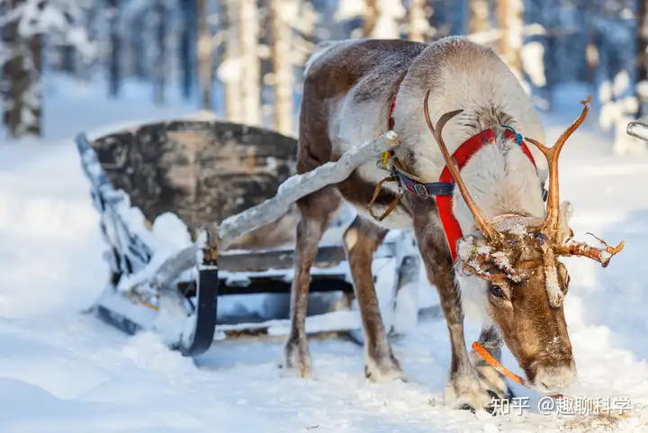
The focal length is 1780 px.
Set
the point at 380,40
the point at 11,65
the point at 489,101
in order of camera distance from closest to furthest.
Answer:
the point at 489,101
the point at 380,40
the point at 11,65

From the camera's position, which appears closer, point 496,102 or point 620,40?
point 496,102

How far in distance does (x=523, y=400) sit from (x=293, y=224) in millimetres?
6306

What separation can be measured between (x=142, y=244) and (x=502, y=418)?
438 centimetres

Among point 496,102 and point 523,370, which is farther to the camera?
point 496,102

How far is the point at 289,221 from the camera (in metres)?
15.7

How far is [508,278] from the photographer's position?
25.2 feet

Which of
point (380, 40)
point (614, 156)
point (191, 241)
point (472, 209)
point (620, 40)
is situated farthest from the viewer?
point (620, 40)

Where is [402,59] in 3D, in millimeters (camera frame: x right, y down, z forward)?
(484, -961, 10906)

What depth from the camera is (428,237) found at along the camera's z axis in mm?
9539

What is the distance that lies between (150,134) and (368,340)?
489 centimetres

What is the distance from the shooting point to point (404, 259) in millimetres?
12672

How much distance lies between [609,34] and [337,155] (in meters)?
64.3

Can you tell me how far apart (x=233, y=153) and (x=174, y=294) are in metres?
3.80

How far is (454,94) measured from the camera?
935 centimetres

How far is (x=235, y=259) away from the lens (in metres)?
12.8

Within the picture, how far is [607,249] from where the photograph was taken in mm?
7844

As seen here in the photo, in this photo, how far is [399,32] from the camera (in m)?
34.5

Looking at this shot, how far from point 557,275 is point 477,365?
236 centimetres

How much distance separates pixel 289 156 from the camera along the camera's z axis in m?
15.7

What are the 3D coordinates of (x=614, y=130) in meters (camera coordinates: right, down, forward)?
(7.63, -2.25, 46.69)

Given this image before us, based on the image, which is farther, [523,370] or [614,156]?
[614,156]

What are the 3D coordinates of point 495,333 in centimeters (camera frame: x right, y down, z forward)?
(90, 62, 937)
